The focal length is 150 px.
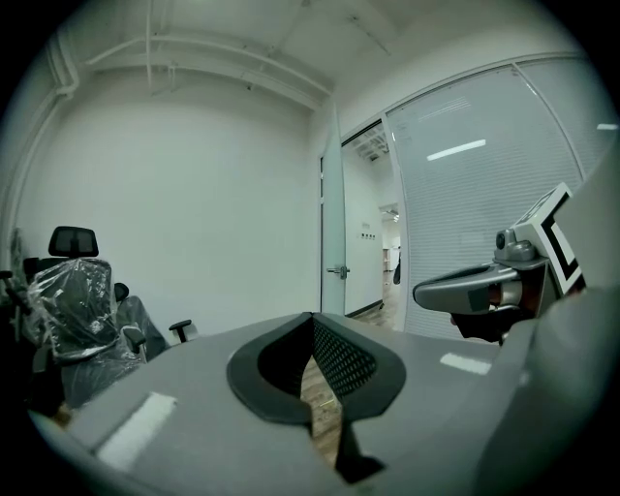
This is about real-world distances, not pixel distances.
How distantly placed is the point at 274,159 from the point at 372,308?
9.108 ft

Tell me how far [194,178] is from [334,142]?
47.49 inches

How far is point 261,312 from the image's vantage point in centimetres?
130.1

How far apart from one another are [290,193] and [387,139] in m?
1.07

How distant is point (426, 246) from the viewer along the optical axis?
740 millimetres

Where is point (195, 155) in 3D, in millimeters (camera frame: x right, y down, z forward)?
(-1059, -836, 1002)

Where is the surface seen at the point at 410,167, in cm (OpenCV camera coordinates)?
(66.6, -53.1, 79.5)

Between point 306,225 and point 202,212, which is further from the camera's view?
point 306,225

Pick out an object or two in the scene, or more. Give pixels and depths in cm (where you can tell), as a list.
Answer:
- glass door (332, 228)
- bright doorway (372, 233): 234.7 cm
- metal lever handle (341, 271): 73.7 cm

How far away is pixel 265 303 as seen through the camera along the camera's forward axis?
52.53 inches

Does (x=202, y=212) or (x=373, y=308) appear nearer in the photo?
(x=202, y=212)

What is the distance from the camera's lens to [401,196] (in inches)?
33.65

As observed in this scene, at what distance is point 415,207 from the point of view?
2.600ft

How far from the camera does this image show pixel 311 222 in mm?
1633

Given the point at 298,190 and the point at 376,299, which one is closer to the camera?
the point at 298,190

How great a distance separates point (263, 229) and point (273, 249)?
22.5cm

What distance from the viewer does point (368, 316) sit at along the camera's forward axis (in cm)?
216.9

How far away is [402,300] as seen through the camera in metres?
0.82
